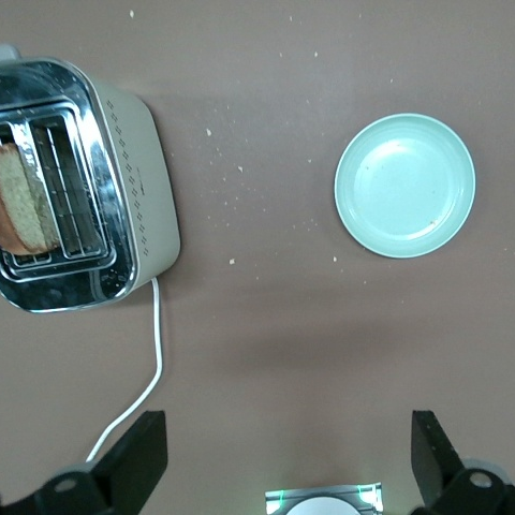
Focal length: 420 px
Input: Would you agree or disagree with calling it a mistake to say the toaster is right of the gripper from the camera's view?
1) disagree
2) agree
Output: 2
Input: If you ran np.flipud on the photo, which side would the toaster appear on, right or left?
1) left
2) right
Output: 1
